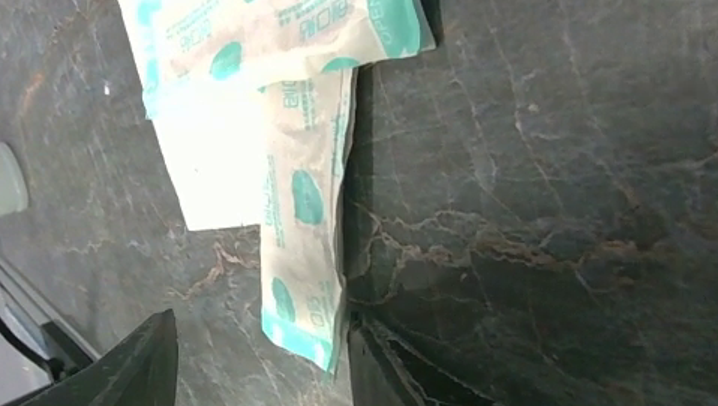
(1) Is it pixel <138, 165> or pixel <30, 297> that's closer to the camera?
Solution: pixel <138, 165>
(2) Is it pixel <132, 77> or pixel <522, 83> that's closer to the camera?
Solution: pixel <522, 83>
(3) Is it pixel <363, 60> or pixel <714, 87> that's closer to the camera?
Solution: pixel <714, 87>
